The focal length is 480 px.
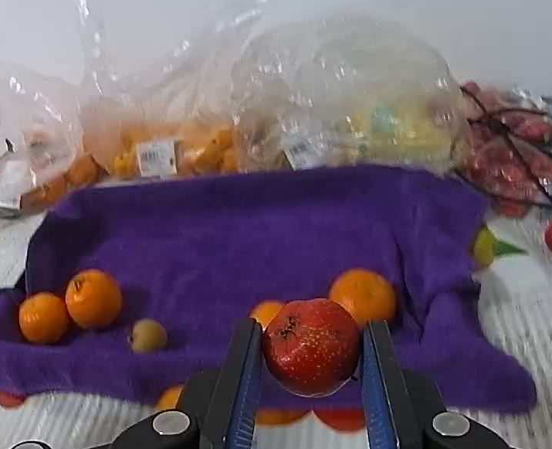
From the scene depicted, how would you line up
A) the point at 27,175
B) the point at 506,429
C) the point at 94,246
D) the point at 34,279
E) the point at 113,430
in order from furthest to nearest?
the point at 27,175 → the point at 94,246 → the point at 34,279 → the point at 113,430 → the point at 506,429

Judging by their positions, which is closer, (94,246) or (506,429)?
(506,429)

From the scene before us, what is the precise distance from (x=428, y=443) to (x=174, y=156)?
0.452 metres

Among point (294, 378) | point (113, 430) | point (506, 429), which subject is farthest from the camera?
point (113, 430)

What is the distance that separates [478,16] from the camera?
47.6 cm

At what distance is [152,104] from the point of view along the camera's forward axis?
44.4 centimetres

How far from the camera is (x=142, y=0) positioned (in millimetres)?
347

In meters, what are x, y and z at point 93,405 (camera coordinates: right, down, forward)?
(-0.125, 0.122, 0.289)

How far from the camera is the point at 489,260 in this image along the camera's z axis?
33.3cm

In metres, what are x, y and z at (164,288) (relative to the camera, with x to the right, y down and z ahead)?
(-0.088, 0.051, 0.368)

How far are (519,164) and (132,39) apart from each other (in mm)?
336

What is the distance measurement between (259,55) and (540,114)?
0.937ft

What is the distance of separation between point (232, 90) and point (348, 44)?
181mm

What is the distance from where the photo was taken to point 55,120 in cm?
40.3

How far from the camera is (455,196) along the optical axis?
1.211 ft

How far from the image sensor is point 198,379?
95 millimetres

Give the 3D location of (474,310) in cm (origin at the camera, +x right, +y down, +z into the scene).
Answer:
(12.7, 5.6, 28.4)

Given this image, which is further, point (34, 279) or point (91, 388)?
point (34, 279)

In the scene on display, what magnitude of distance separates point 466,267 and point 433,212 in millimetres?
84

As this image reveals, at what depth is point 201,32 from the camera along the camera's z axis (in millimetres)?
351

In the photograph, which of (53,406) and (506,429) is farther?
(53,406)

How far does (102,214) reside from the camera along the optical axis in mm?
446
